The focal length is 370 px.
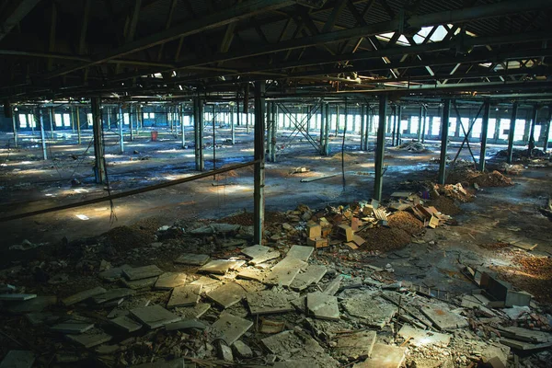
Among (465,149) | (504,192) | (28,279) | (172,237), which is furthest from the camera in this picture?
(465,149)

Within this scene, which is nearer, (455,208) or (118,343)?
(118,343)

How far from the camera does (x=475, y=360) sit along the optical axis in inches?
229

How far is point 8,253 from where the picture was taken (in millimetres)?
10539

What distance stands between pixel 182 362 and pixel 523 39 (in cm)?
619

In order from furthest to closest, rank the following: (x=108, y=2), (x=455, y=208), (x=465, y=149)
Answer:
(x=465, y=149)
(x=455, y=208)
(x=108, y=2)

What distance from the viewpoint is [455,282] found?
350 inches

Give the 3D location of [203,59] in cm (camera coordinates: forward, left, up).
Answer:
(669, 132, 227)

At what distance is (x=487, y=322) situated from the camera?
699 centimetres

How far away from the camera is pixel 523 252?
10758 mm

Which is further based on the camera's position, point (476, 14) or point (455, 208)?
point (455, 208)

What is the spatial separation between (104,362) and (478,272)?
844 cm

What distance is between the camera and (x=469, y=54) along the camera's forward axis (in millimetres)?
6312

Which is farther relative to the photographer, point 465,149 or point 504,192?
point 465,149

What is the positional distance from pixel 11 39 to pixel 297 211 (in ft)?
33.1

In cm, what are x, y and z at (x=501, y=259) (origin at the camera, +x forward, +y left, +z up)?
(1025, -630, -212)

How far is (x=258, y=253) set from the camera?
9969 mm

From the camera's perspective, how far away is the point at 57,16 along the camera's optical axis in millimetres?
6199

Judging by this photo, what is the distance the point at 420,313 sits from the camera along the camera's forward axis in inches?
283

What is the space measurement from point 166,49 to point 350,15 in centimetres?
384

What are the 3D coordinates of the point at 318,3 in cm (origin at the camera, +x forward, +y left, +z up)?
(351, -41, 173)

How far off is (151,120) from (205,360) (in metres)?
64.9

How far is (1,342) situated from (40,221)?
9.04 meters
